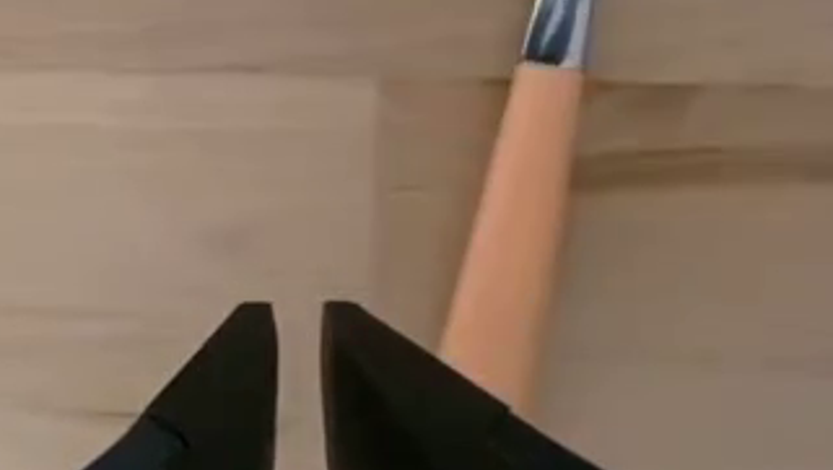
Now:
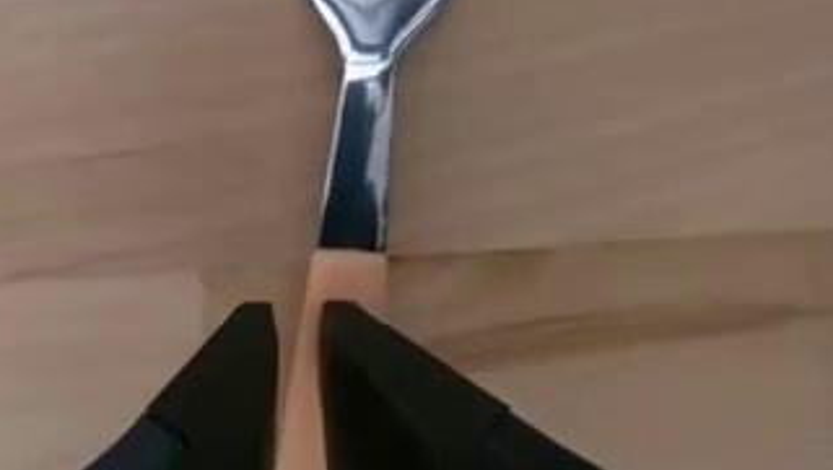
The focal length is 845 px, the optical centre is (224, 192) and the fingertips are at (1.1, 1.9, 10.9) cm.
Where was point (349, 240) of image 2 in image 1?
[548, 59]
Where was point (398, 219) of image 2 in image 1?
[594, 43]
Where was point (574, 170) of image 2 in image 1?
[757, 13]
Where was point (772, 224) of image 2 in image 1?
out of view
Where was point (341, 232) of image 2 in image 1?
[539, 54]
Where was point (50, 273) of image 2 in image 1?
[271, 70]
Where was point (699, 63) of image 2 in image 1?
out of view
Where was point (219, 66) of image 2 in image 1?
out of view
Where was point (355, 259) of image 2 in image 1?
[548, 75]
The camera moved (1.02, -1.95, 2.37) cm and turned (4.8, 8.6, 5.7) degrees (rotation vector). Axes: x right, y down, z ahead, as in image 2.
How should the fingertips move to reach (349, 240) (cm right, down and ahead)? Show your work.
In image 1: (548, 59)
Lens distortion: small
With the camera's turn undone = (548, 59) rotated by (-4.8, -8.6, -5.7) degrees = (397, 111)
Parallax in y = 111 - 240 = -129 px
Pixels from centre = 111 - 192 = -81 px
Depth = (focal length * move down - pixels from centre * move ahead) / parallax = (845 * (-1.95) - (-81) * 2.37) / (-129) = (-1647.75 - (-191.97)) / (-129) = -1455.78 / (-129) = 11.3 cm
Right of the camera = (x - centre x) * depth / focal length = (349 - 224) * 11.3 / 845 = 1.7 cm
Down from the camera = (y - centre y) * depth / focal length = (240 - 192) * 11.3 / 845 = 0.6 cm
From the fingertips = (right, down, depth) - fingertips = (1.7, 0.6, 11.3) - (1.1, 1.9, 10.9) = (0.6, -1.3, 0.4) cm
Would the fingertips close on that exact spot? maybe
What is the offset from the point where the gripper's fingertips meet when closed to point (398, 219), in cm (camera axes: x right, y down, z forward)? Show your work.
In image 1: (594, 43)
Lens distortion: small
With the camera's turn undone = (594, 43) rotated by (-4.8, -8.6, -5.7) degrees = (436, 93)
Parallax in y = 93 - 219 = -126 px
Pixels from centre = 93 - 192 = -99 px
Depth = (focal length * move down - pixels from centre * move ahead) / parallax = (845 * (-1.95) - (-99) * 2.37) / (-126) = (-1647.75 - (-234.63)) / (-126) = -1413.12 / (-126) = 11.2 cm
Right of the camera = (x - centre x) * depth / focal length = (398 - 224) * 11.2 / 845 = 2.3 cm
Down from the camera = (y - centre y) * depth / focal length = (219 - 192) * 11.2 / 845 = 0.4 cm
From the fingertips = (right, down, depth) - fingertips = (2.3, 0.4, 11.2) - (1.1, 1.9, 10.9) = (1.2, -1.5, 0.3) cm
Would the fingertips close on that exact spot? maybe
